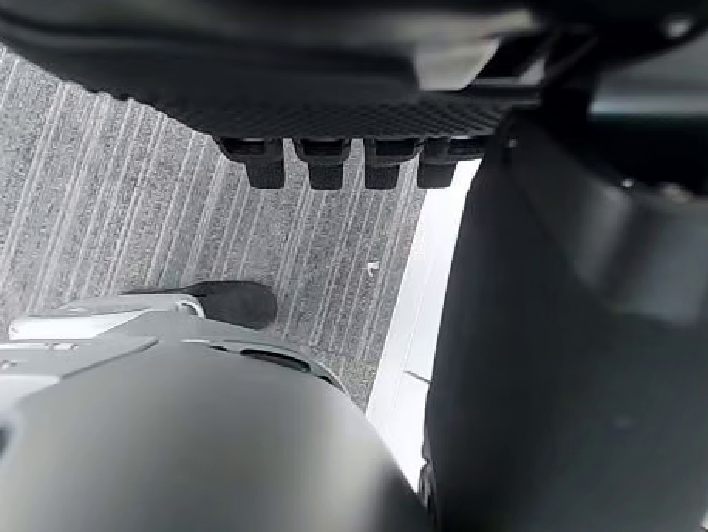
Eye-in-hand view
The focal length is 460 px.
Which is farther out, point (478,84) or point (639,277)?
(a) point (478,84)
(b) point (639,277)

a

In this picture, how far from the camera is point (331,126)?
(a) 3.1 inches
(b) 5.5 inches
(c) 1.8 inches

a

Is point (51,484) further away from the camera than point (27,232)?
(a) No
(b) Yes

a

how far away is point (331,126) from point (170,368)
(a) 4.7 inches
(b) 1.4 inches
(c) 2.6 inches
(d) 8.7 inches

c

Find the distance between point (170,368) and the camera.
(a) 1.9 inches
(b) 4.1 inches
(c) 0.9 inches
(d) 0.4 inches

b

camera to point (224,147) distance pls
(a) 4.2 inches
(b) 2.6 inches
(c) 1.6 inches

a

